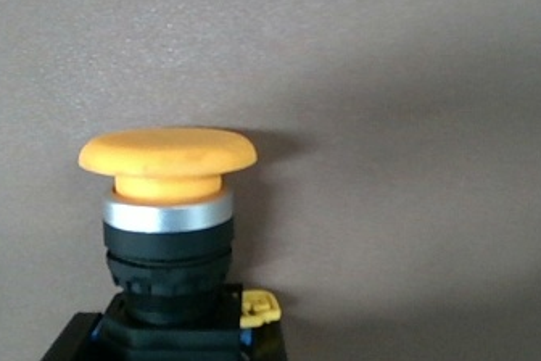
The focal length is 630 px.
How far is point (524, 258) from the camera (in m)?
0.143
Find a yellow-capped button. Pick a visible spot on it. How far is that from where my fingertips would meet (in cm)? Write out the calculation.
Where the fingertips would meet: at (177, 348), depth ~ 16.4 cm
Yellow-capped button: at (161, 166), depth ~ 13.1 cm
Forward = object depth - fingertip depth = 13.1 - 16.4 = -3.3 cm
Right of the fingertips ~ -0.1 cm
Down from the fingertips ~ -5.0 cm
Distance = sqrt(forward**2 + right**2 + down**2) = sqrt((-3.3)**2 + (-0.1)**2 + (-5.0)**2) = 6.0 cm
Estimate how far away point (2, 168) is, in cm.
17.4
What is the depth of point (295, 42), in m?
0.152
